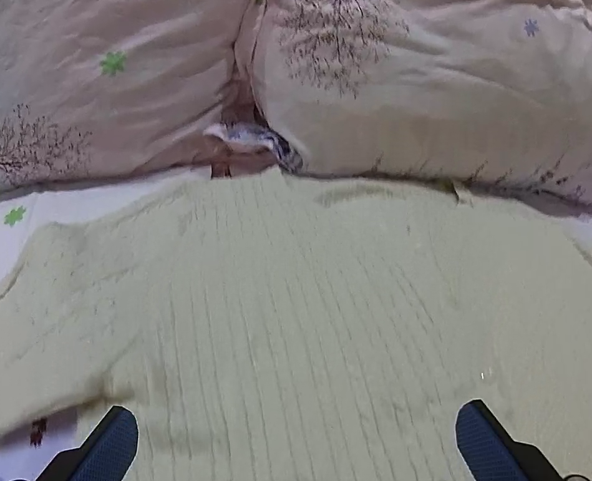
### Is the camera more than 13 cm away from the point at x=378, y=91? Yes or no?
Yes

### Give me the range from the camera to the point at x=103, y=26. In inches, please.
10.4 in

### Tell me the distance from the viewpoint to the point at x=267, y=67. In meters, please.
0.339 m

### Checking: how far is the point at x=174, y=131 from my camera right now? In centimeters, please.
34.3 cm

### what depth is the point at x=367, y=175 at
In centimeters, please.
38.4 cm

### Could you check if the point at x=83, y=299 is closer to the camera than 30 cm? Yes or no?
Yes

